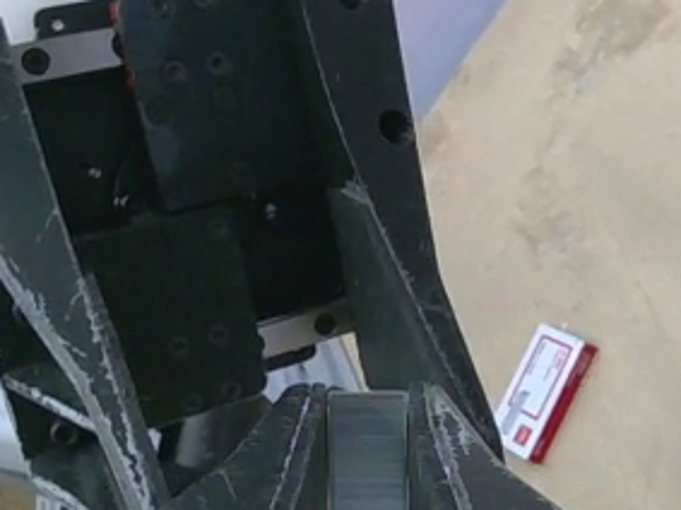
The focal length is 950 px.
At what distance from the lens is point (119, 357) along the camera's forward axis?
0.570 ft

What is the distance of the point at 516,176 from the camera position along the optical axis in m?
0.612

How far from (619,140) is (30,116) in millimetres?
417

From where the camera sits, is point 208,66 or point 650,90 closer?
point 208,66

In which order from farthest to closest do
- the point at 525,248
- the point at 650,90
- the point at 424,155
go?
the point at 424,155 > the point at 525,248 > the point at 650,90

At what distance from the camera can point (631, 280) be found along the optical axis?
0.485 m

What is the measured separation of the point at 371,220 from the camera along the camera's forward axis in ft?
0.637

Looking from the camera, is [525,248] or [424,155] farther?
[424,155]

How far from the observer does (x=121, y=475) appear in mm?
162

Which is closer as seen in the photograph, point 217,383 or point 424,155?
point 217,383

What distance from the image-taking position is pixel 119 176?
0.215 metres

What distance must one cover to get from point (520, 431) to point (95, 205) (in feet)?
1.092

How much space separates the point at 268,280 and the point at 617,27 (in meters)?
0.431

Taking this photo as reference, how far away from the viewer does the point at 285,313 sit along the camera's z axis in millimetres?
234

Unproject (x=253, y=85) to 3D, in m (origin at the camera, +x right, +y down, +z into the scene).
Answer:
(-0.019, -0.038, 0.214)

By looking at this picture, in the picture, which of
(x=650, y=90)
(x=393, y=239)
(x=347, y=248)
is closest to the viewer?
(x=393, y=239)

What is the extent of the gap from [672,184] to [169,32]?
354mm

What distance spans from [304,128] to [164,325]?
5.5 centimetres

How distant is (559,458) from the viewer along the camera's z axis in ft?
1.556

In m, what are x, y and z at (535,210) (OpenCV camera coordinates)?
(0.120, -0.027, 0.579)

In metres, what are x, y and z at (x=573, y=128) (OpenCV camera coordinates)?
(0.144, -0.078, 0.583)

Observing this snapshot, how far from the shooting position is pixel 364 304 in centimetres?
21.0
